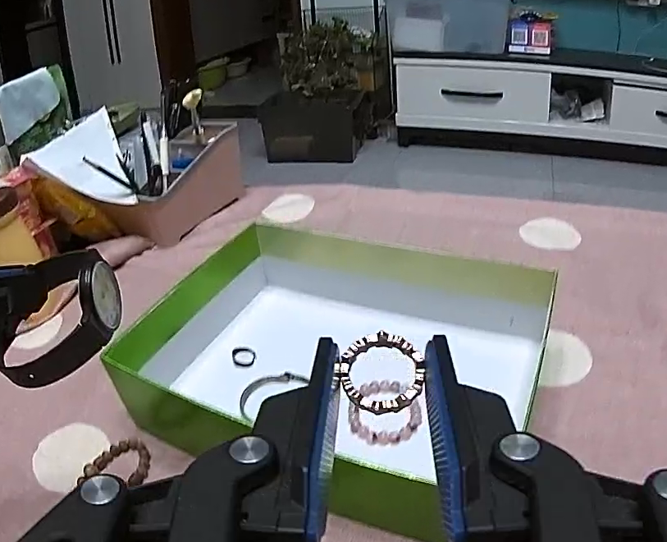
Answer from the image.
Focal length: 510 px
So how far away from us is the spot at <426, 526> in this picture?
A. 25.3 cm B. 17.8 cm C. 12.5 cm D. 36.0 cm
A
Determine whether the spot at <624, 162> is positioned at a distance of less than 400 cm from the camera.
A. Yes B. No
A
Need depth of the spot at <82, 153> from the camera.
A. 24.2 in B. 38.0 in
A
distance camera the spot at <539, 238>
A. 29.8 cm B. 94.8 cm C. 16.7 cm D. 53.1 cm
D
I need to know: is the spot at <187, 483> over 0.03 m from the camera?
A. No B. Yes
B
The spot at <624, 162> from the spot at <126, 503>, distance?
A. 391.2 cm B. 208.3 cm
B
